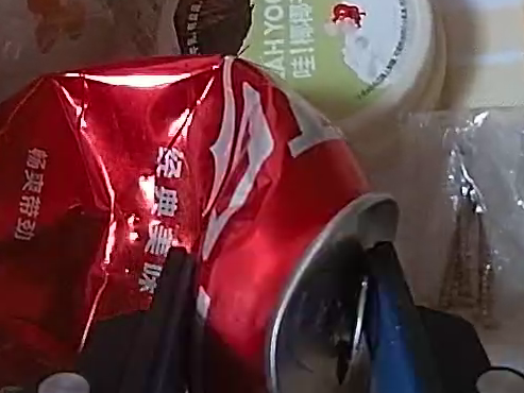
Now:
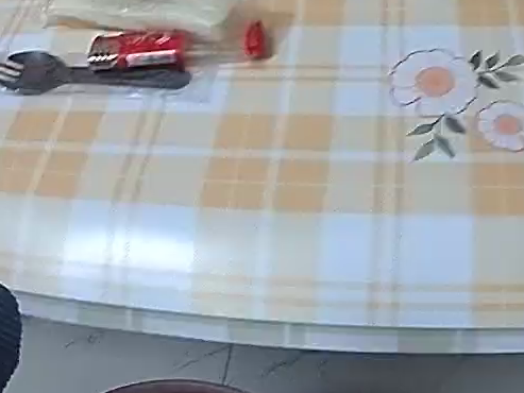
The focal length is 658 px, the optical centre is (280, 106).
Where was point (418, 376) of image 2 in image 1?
out of view
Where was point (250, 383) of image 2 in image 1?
out of view
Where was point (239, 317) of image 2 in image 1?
out of view
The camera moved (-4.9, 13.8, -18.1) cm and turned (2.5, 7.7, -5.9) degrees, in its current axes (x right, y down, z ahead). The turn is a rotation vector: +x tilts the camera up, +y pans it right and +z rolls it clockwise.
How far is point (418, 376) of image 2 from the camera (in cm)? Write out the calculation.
Match in image 1: out of view, so can't triangulate
Estimated depth ≈ 66.6 cm
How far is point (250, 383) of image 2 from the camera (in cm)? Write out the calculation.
Match in image 1: out of view, so can't triangulate
Estimated depth ≈ 68.7 cm
